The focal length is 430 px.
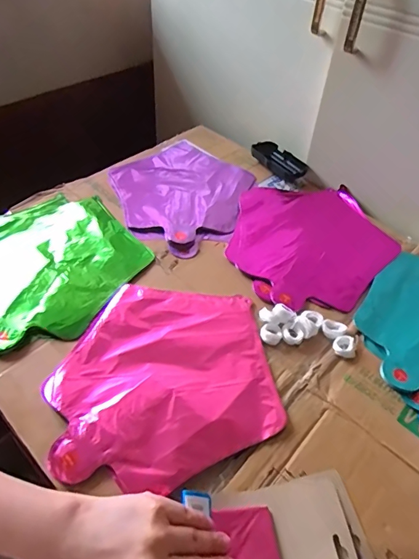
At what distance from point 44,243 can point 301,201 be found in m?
0.409

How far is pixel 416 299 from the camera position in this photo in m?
0.576

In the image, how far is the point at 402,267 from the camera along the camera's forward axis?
0.620 m

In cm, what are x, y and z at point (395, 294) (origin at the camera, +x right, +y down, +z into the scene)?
(24.8, 1.8, 58.1)

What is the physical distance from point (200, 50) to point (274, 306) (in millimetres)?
873

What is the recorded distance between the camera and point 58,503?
0.351 m

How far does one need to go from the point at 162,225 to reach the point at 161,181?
117mm

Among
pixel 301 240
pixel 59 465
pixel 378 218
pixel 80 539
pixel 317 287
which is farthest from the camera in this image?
pixel 378 218

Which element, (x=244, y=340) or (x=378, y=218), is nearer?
(x=244, y=340)

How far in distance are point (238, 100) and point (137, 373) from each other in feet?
3.354

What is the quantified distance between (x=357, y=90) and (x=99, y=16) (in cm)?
74.7

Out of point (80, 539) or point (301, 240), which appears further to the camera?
point (301, 240)

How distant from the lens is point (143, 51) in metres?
1.236

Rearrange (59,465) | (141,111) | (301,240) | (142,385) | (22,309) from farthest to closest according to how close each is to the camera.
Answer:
(141,111) > (301,240) > (22,309) > (142,385) > (59,465)

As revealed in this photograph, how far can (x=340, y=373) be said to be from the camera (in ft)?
1.646

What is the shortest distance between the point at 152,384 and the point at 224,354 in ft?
0.284

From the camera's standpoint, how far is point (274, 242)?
628mm

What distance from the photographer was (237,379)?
19.02 inches

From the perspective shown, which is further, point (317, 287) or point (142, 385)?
point (317, 287)

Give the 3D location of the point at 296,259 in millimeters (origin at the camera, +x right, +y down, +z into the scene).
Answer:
(123, -30, 610)

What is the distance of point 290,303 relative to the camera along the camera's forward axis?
0.556 metres

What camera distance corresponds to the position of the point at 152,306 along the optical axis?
0.542 metres

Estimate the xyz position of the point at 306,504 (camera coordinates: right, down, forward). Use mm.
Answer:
(87, 200, 412)
